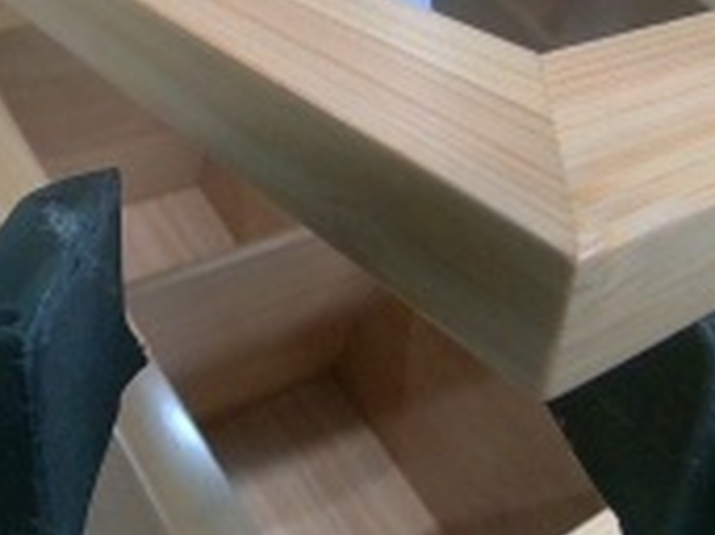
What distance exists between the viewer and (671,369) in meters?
0.081

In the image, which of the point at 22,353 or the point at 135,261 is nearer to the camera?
the point at 22,353

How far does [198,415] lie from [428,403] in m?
0.051

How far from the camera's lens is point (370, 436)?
22.4cm

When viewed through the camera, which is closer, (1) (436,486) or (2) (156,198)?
(1) (436,486)

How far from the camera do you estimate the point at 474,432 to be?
0.632 feet

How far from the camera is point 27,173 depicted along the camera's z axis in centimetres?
15.5

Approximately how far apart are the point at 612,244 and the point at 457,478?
0.478 feet

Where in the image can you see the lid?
(533, 165)

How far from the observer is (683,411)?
0.261 feet

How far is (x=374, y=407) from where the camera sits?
22.0cm

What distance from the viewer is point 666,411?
0.082 meters

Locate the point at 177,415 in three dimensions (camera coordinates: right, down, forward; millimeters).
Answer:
(-27, 22, 135)

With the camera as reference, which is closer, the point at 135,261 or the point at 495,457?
the point at 495,457

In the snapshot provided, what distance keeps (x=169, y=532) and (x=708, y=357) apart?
0.256ft

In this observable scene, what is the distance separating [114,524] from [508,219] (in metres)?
0.103

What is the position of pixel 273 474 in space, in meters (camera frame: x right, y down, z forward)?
(-0.020, 0.047, 0.210)

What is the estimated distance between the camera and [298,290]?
18.4 centimetres
